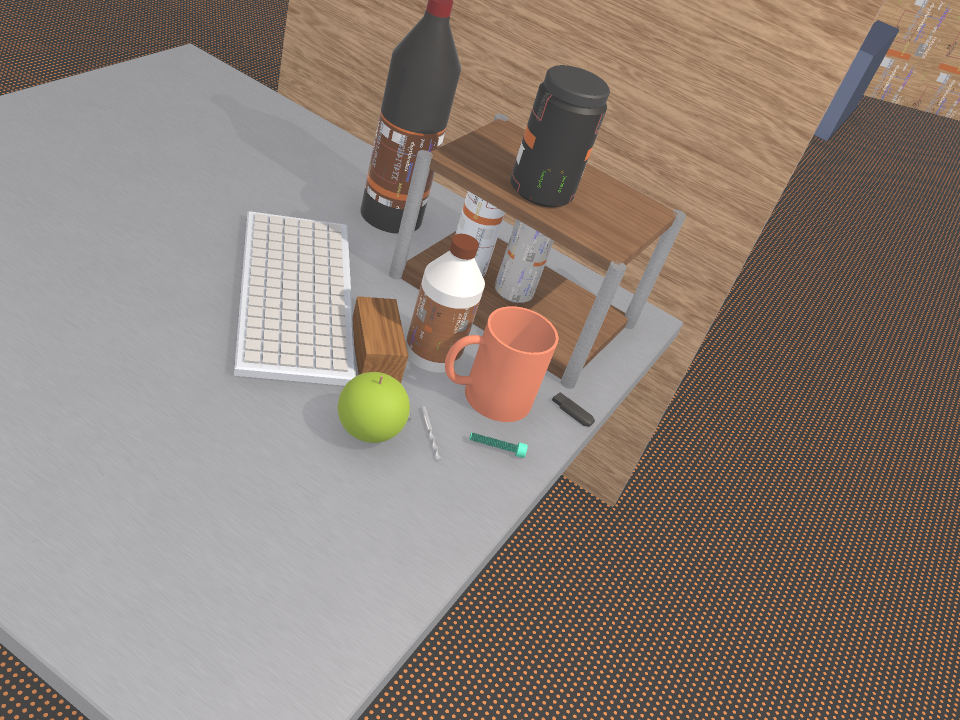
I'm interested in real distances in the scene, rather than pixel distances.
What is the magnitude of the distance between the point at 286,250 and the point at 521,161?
0.319 m

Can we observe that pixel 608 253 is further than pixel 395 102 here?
No

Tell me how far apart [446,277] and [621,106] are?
61.4 centimetres

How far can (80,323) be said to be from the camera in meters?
1.004

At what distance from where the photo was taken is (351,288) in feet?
3.836

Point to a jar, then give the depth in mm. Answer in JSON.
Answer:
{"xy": [559, 135], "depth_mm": 1016}

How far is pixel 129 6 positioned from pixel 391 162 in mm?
2216

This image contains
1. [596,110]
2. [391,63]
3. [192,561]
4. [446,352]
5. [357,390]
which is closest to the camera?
[192,561]

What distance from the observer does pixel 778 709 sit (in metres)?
1.620

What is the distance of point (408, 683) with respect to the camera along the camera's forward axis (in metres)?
1.478

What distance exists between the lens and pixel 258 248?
1.157m

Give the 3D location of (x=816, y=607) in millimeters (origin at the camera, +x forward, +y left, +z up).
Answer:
(1819, -654, -481)

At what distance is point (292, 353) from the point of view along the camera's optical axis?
102.9 centimetres

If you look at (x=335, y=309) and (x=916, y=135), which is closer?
(x=335, y=309)

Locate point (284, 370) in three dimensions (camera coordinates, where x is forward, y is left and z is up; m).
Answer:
(1.010, 0.211, -0.011)

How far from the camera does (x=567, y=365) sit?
112.0 cm

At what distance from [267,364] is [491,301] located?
31.9 cm

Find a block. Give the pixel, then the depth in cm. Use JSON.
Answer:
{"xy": [379, 337], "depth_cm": 104.4}

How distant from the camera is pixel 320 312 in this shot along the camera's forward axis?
1.093 meters
